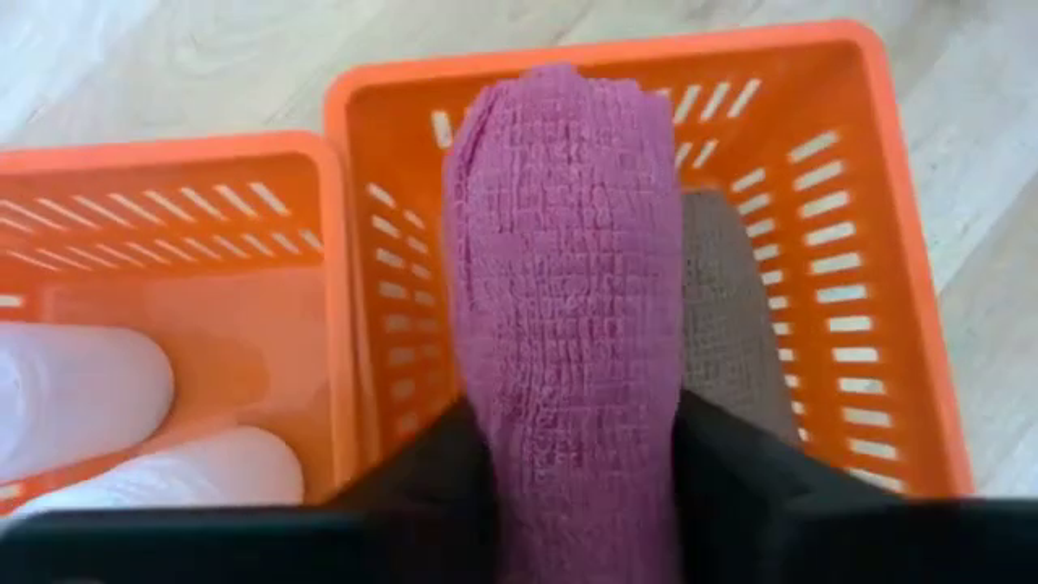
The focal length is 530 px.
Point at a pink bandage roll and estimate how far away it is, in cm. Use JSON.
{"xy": [560, 278], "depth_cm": 7.6}
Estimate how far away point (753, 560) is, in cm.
6.1
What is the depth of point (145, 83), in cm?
15.5
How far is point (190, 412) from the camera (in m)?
0.15
